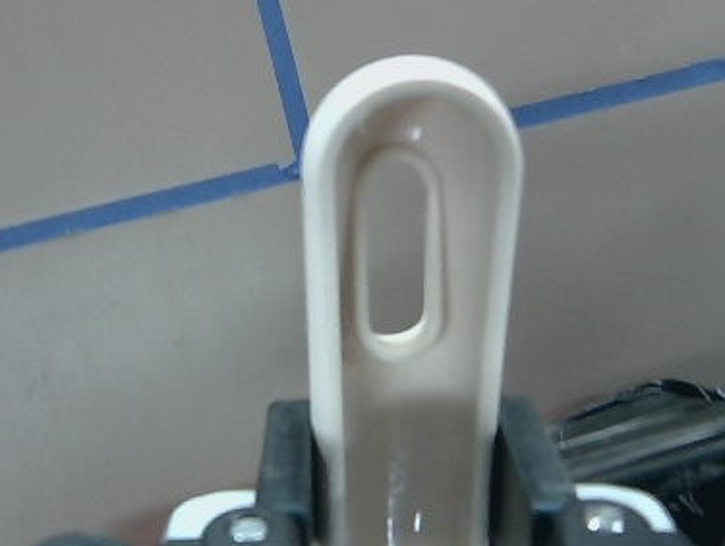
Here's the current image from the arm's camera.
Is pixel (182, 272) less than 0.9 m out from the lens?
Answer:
Yes
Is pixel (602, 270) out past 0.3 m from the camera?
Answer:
Yes
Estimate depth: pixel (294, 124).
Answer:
0.394 m
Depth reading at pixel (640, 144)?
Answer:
0.404 m
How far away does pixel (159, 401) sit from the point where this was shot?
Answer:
0.392 m
